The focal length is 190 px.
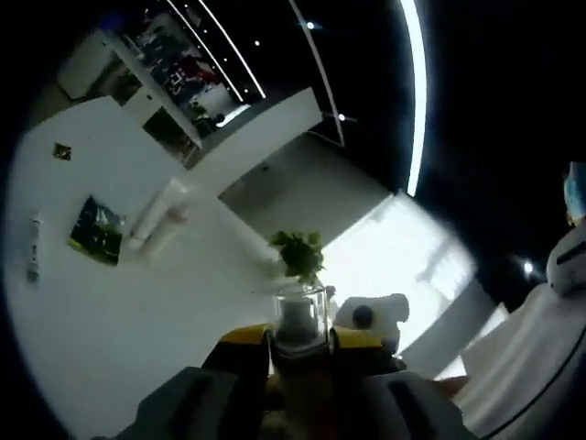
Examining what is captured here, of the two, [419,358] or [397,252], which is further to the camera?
[397,252]

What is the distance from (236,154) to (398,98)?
227.0 cm

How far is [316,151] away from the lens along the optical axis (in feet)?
11.094

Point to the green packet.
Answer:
[93, 230]

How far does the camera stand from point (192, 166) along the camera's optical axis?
2226 millimetres

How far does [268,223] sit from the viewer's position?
301.6 centimetres

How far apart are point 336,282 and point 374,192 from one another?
1.443m

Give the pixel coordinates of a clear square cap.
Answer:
(298, 315)

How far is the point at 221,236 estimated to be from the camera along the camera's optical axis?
838 mm

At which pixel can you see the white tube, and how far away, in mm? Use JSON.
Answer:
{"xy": [157, 212], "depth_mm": 293}

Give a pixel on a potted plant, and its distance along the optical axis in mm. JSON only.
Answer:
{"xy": [298, 255], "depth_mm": 1133}

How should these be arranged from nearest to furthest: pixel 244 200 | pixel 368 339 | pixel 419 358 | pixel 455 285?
pixel 368 339 < pixel 419 358 < pixel 455 285 < pixel 244 200

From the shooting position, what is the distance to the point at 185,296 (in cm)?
38.0

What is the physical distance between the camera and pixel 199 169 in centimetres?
228.4

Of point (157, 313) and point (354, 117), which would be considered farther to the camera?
point (354, 117)

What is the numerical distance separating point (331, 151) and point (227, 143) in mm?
1885

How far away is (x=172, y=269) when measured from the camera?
0.394 m

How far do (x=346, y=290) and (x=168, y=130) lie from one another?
345.7 centimetres

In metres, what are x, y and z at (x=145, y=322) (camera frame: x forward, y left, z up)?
(0.228, 0.269, -0.141)

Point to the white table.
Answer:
[137,312]

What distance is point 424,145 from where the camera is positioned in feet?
4.837

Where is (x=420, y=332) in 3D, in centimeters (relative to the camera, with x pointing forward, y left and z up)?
(178.2, -139.6, -108.5)
